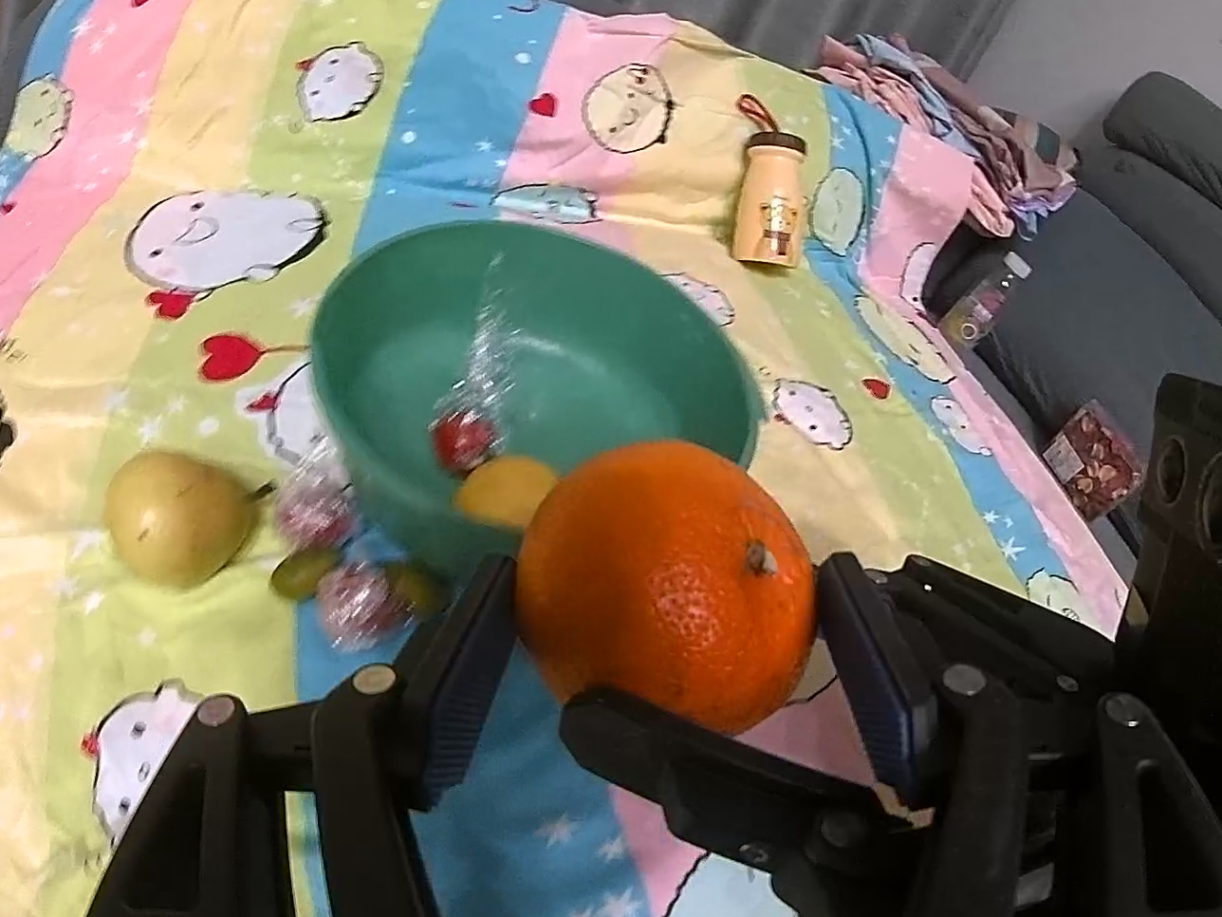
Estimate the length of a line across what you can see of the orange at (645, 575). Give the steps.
Real size ≈ 5.6 cm
Edge pixels: (519, 551), (812, 608)
Apparent size = √((812 − 519)² + (608 − 551)²) = 298 px
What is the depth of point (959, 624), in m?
0.129
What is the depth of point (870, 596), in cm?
9.8
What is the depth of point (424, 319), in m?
0.298
